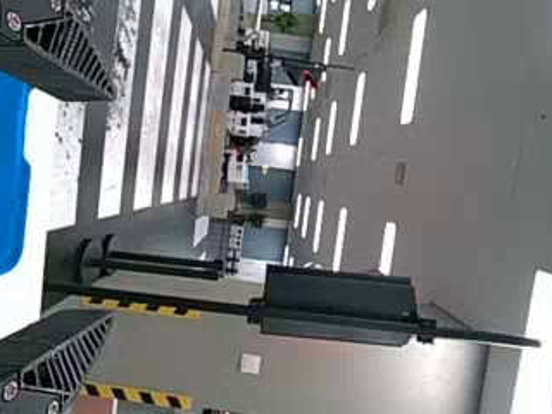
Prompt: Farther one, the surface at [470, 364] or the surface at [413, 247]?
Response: The surface at [413, 247].

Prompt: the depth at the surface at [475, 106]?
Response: 3.07 metres.

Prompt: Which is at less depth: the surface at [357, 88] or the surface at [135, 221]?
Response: The surface at [135, 221].

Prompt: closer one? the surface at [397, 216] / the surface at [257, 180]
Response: The surface at [397, 216].

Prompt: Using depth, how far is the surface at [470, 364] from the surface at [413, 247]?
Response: 1.50 metres.

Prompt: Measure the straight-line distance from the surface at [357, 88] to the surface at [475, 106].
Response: 4.08 metres.

